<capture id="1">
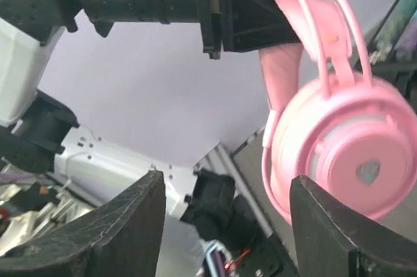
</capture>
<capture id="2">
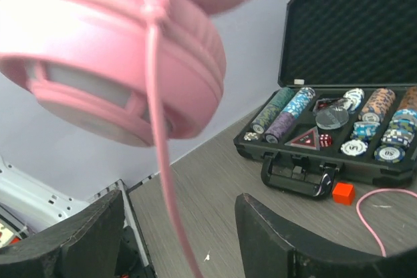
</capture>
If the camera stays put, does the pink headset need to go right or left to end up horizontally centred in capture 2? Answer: right
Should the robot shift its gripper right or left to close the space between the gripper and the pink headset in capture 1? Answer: right
